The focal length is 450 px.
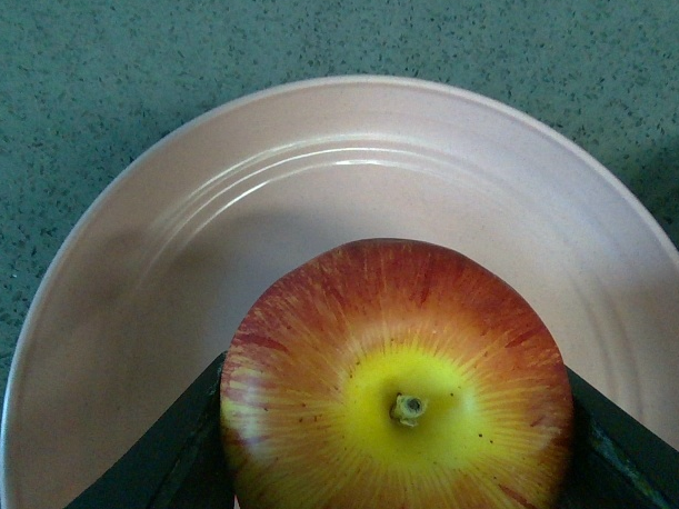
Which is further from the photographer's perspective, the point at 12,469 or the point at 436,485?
the point at 12,469

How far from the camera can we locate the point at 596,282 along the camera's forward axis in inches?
5.85

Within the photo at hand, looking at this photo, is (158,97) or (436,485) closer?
(436,485)

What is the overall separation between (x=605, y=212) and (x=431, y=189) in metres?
0.06

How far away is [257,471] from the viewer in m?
0.07

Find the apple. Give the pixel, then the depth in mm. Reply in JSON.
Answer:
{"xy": [395, 386], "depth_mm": 73}

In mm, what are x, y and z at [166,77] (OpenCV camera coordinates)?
(-74, -76, 189)

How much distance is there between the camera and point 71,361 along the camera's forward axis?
0.403 feet

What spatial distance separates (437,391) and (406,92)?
0.379ft

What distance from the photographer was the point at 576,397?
7.9 cm

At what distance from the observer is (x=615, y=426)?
72 mm

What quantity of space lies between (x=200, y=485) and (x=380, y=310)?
40mm

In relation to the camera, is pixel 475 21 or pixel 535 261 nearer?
pixel 535 261

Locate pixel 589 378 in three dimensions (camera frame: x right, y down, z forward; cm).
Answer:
(8.2, 4.1, 14.4)

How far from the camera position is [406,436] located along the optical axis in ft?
0.23

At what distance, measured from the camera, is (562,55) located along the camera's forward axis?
201mm

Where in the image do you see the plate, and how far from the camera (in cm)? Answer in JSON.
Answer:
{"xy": [171, 281], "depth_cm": 14.6}

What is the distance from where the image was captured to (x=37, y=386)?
115 millimetres

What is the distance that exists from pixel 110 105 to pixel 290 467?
0.571 ft
